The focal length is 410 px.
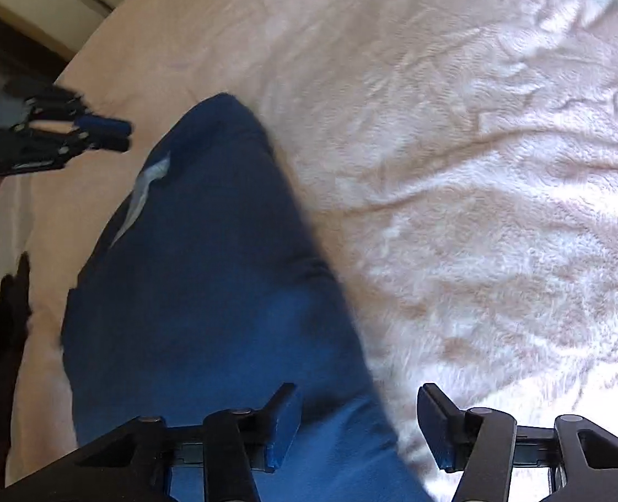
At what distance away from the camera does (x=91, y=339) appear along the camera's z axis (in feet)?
1.19

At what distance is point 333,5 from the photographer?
0.41m

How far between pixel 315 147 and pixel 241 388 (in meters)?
0.19

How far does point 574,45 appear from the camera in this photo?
218 mm

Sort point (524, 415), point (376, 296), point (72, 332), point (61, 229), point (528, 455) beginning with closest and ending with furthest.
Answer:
point (528, 455) → point (524, 415) → point (376, 296) → point (72, 332) → point (61, 229)

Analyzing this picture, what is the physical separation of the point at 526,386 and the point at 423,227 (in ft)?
0.36

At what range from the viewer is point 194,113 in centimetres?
42.3

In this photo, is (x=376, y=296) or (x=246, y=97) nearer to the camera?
(x=376, y=296)

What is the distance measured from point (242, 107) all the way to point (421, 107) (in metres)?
0.19

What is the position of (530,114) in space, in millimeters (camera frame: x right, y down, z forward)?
(135, -89, 221)

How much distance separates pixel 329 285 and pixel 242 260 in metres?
0.07

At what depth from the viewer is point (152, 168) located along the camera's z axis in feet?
1.39

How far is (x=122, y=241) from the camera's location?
40.5 cm

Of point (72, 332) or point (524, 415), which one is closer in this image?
point (524, 415)

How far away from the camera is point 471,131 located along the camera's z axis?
241 millimetres

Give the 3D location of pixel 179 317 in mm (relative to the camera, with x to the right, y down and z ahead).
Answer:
(-93, 46, 285)

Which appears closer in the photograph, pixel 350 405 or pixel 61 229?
pixel 350 405

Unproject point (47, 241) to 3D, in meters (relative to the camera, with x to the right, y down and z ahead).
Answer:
(-0.466, -0.029, 0.625)

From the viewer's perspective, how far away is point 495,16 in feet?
0.87

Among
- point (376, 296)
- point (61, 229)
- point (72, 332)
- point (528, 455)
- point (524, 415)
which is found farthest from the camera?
point (61, 229)

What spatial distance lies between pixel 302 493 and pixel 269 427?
4.71 inches

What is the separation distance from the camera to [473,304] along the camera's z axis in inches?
7.81
